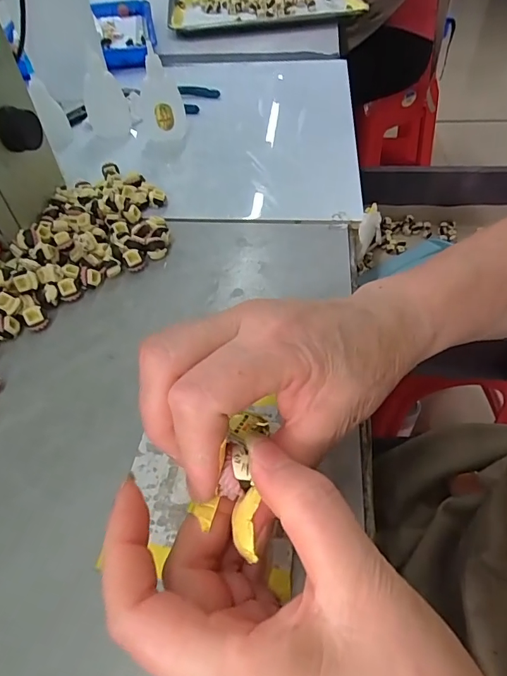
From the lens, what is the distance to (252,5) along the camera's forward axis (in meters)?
0.78

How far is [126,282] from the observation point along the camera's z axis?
33.4cm

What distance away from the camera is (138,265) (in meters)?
0.34

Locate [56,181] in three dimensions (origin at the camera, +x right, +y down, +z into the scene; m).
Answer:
(-0.183, -0.145, 0.403)

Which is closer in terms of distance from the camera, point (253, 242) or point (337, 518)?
point (337, 518)

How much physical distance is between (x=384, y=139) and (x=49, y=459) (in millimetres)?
1473

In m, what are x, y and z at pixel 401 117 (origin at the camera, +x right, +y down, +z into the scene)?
(0.429, -0.643, 1.264)

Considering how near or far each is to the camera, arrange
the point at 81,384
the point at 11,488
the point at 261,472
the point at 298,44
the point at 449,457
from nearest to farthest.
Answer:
the point at 261,472 → the point at 11,488 → the point at 81,384 → the point at 449,457 → the point at 298,44

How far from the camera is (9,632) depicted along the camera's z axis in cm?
19.3

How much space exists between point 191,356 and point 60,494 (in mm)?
132

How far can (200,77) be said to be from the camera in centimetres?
61.1

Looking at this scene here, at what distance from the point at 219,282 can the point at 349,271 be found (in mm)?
100

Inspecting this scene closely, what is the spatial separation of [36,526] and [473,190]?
33.75 inches

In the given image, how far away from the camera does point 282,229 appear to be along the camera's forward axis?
0.36 m

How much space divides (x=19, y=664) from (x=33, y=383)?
149mm

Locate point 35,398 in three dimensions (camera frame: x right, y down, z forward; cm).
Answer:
(-13.5, 3.8, 26.8)

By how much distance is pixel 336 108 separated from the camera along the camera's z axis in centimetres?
55.9

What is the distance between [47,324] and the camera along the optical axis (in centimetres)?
30.6

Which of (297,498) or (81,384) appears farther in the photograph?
(81,384)

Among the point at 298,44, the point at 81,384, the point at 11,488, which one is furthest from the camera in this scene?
the point at 298,44

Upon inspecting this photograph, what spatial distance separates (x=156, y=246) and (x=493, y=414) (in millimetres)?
813

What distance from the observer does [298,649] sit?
0.409 feet

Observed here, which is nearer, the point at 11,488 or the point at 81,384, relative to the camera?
the point at 11,488
